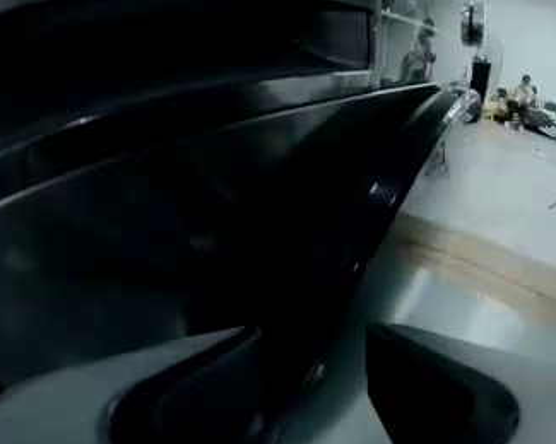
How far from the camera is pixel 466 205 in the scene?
1636mm

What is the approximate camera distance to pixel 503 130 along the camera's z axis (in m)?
3.011

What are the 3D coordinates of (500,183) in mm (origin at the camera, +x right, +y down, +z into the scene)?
(2032, -329, 1845)

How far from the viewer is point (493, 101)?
10.158 ft

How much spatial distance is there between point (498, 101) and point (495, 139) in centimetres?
107.7

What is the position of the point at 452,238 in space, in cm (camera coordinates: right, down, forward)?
(96.0, 10.4, 123.8)

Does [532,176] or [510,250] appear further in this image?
[532,176]

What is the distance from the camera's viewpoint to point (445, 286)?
39.22 inches

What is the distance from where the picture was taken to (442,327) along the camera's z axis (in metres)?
0.843

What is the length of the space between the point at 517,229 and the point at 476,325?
1107 mm

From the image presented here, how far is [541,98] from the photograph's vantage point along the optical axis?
293.8 centimetres

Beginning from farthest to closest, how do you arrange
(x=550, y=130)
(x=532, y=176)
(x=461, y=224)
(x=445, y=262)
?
(x=550, y=130) > (x=532, y=176) > (x=461, y=224) > (x=445, y=262)

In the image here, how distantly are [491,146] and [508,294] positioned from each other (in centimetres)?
266.6

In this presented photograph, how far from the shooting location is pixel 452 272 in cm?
104.9

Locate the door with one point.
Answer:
[110,93]

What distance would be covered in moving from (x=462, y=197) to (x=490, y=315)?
1218mm

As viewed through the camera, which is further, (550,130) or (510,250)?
(550,130)

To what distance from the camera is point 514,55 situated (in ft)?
9.709
